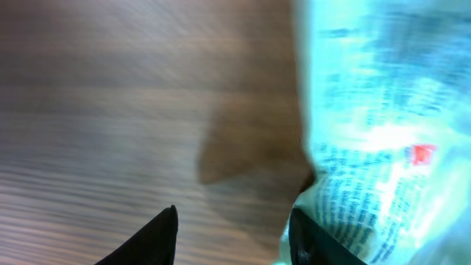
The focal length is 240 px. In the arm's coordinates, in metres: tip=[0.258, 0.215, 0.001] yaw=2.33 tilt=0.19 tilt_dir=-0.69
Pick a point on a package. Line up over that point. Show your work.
Package: at (385, 48)
Where the gripper would land: (238, 195)
Error right in the picture: about 0.042 m
Error up in the picture: about 0.065 m
Picture right, in the arm's axes = (cos(yaw), sin(yaw)) = (cos(2.33), sin(2.33)) = (-0.688, 0.725)
Picture up, in the arm's axes = (-sin(yaw), cos(yaw)) = (-0.725, -0.688)
Move = error right * picture right + error up * picture up = 0.042 * (-0.688, 0.725) + 0.065 * (-0.725, -0.688) = (-0.076, -0.014) m
Goal = tip + move = (0.258, 0.215) + (-0.076, -0.014) = (0.182, 0.201) m
Length of the move = sqrt((-0.076)^2 + (-0.014)^2) = 0.077 m
Lined up before moving (within 0.02 m)? 0.077 >= 0.02, so no
